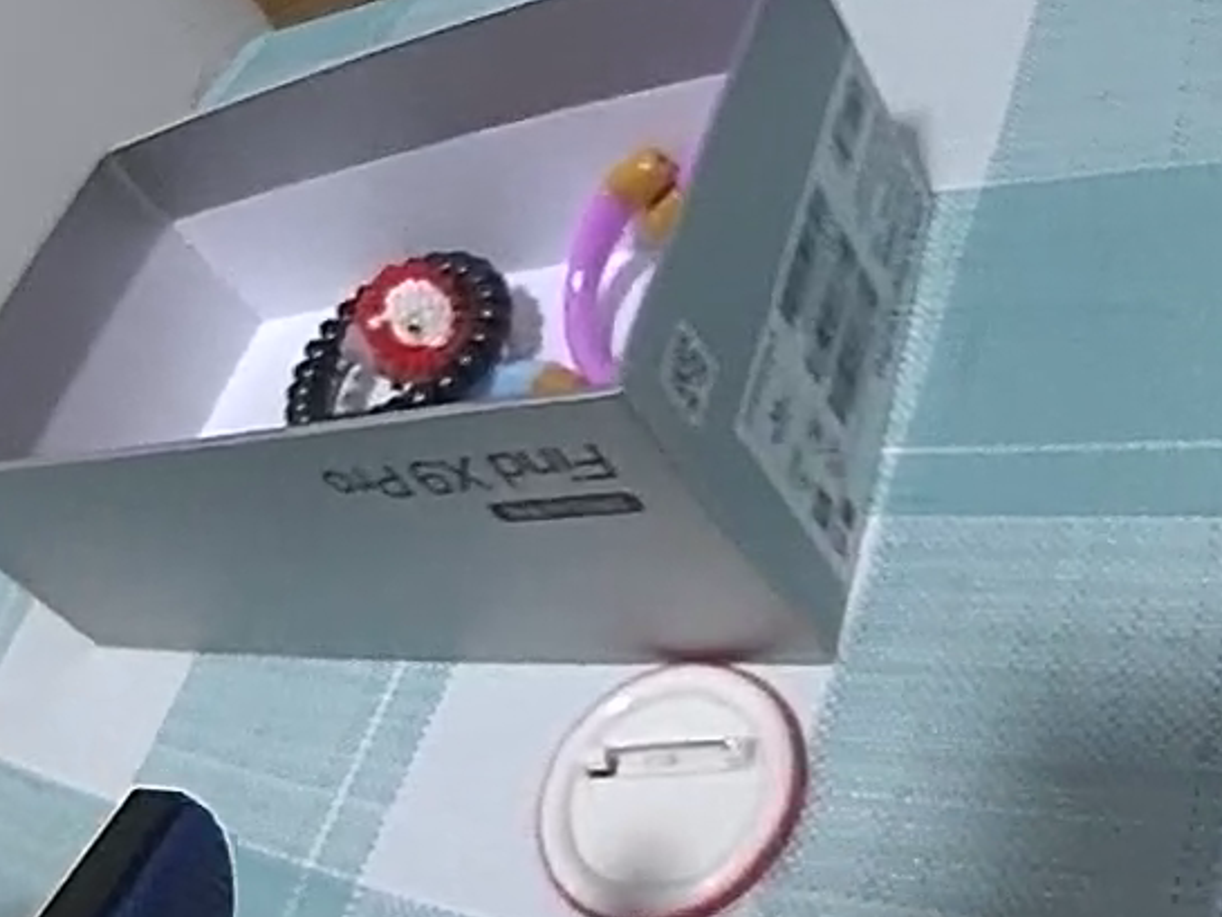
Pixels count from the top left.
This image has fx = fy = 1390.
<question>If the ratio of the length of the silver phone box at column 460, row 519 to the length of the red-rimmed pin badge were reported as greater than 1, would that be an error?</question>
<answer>no</answer>
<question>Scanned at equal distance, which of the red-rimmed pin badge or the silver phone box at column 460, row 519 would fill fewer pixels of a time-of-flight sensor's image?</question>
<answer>the red-rimmed pin badge</answer>
